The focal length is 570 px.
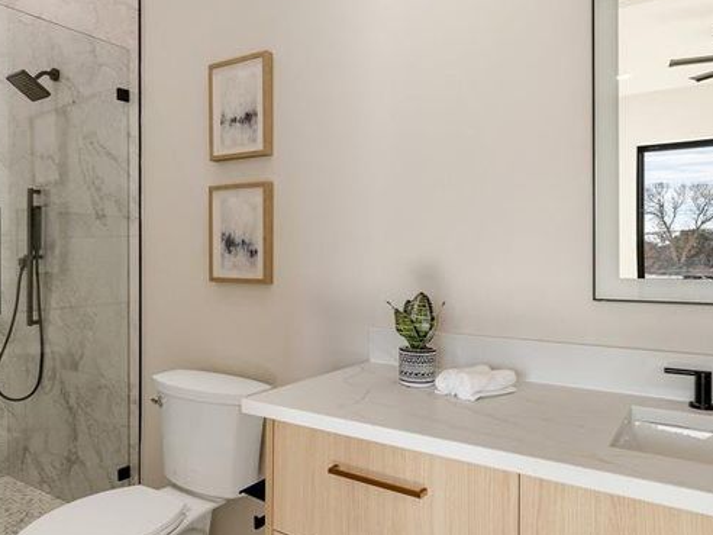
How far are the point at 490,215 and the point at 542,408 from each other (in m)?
0.52

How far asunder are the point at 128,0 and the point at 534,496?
2.35m

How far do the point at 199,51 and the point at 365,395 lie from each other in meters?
1.46

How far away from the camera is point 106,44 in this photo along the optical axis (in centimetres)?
231

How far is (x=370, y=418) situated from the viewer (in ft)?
3.65

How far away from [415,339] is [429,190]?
0.44 meters

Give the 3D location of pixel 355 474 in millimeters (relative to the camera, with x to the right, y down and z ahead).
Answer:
(-4, 395, 1093)

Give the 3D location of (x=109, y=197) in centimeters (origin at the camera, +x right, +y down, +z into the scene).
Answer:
(-103, -29, 231)

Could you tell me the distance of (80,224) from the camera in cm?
230

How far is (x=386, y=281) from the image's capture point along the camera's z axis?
5.48ft

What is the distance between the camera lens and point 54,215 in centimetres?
226

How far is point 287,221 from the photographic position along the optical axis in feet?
6.11

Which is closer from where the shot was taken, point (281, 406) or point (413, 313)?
point (281, 406)

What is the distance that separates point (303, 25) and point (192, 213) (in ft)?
2.58

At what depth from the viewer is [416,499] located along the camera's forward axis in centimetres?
103

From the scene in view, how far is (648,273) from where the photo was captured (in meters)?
1.32

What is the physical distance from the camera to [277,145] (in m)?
1.87

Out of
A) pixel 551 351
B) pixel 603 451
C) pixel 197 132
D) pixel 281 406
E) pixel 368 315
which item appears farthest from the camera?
pixel 197 132

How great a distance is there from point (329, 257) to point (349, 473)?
80 cm

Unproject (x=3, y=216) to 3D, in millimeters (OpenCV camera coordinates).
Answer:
(-1356, -195, 2123)

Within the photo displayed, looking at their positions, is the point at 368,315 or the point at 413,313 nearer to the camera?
the point at 413,313

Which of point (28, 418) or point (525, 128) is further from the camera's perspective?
point (28, 418)

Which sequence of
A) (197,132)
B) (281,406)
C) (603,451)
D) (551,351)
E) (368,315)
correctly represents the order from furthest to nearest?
(197,132) > (368,315) > (551,351) > (281,406) > (603,451)
